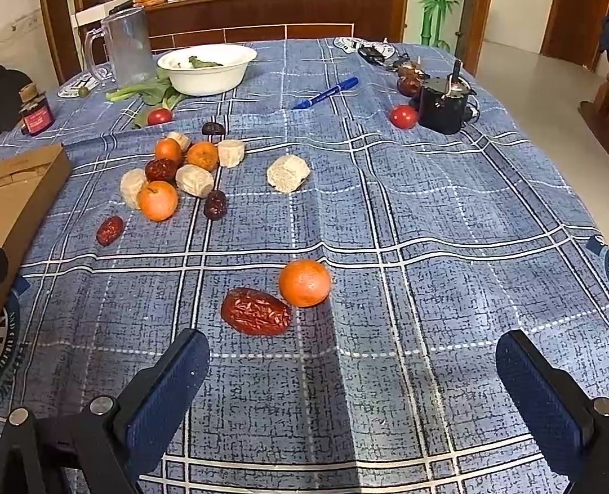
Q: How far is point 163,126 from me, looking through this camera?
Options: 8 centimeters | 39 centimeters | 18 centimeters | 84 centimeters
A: 39 centimeters
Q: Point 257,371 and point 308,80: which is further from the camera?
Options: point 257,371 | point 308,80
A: point 308,80
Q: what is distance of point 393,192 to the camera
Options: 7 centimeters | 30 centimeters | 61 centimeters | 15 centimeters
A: 30 centimeters
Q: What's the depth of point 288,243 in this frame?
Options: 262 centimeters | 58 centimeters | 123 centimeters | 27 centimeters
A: 27 centimeters
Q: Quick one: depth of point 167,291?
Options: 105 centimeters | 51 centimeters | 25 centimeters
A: 25 centimeters
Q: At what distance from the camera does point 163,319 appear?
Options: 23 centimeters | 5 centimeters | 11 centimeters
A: 23 centimeters
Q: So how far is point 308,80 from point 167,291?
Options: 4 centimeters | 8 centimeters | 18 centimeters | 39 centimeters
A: 39 centimeters
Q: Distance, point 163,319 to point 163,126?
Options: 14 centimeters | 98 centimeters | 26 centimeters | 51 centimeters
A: 26 centimeters
